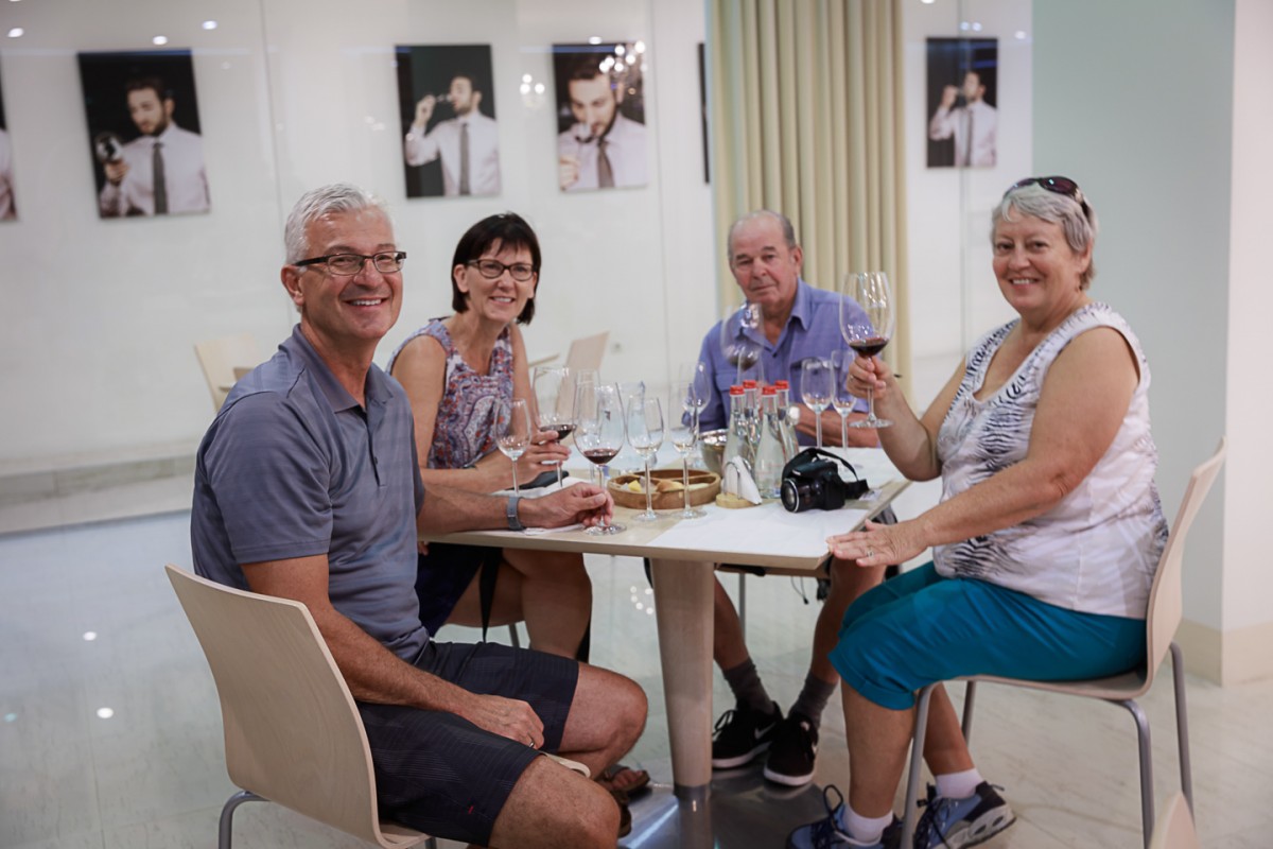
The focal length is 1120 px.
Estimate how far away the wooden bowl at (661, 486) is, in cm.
236.1
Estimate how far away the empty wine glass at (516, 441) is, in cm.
228.1
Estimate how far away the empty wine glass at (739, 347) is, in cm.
296.3
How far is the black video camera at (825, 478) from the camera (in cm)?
224.8
